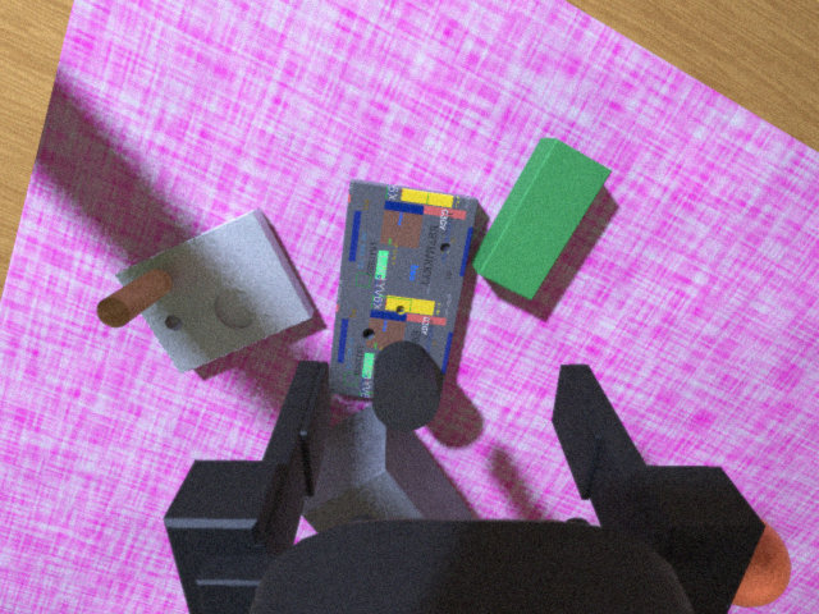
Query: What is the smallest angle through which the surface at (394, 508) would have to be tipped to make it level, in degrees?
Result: 0 degrees
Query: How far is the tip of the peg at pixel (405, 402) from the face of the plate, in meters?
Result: 0.04 meters
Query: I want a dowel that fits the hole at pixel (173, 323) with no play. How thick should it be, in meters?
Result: 0.01 meters
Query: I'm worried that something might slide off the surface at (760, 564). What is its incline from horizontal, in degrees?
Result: 36 degrees
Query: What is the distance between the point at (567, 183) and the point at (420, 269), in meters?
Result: 0.08 meters
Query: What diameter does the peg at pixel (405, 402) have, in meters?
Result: 0.03 meters
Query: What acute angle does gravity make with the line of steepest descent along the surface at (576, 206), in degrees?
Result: 90 degrees
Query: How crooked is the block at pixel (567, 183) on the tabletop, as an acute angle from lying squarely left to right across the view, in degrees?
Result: 63 degrees
